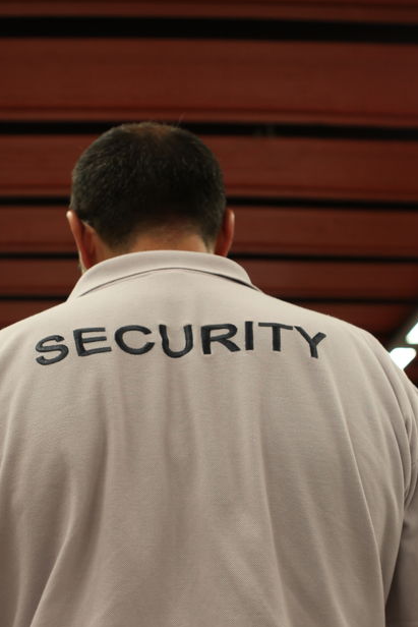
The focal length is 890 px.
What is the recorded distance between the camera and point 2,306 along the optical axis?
7553mm

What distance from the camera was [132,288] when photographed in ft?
3.77

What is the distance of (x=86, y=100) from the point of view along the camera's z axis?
4.73 m

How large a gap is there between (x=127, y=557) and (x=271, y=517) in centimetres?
16

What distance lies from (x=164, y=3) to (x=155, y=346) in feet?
10.7

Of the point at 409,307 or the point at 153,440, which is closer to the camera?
the point at 153,440

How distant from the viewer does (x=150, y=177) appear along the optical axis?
1254 millimetres

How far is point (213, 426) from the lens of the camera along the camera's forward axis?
102 cm

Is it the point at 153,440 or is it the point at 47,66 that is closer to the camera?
the point at 153,440

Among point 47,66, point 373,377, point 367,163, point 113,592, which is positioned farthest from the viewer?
point 367,163

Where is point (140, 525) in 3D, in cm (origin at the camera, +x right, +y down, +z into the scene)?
(-7, 23, 96)

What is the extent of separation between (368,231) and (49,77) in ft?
8.81

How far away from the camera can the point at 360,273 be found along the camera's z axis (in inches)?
279

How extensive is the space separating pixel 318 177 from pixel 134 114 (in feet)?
4.21

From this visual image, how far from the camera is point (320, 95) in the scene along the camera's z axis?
474 cm

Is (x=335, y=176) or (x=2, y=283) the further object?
(x=2, y=283)

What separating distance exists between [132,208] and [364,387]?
41cm

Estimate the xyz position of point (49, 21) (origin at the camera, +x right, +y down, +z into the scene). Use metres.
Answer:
(-0.73, -1.33, 4.16)

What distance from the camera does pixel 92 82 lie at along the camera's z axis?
15.0ft

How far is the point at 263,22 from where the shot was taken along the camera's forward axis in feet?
13.8

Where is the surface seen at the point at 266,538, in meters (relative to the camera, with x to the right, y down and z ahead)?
(0.06, 0.24, 0.96)

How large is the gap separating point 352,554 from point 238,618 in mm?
163

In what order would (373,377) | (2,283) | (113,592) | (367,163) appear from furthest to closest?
(2,283), (367,163), (373,377), (113,592)
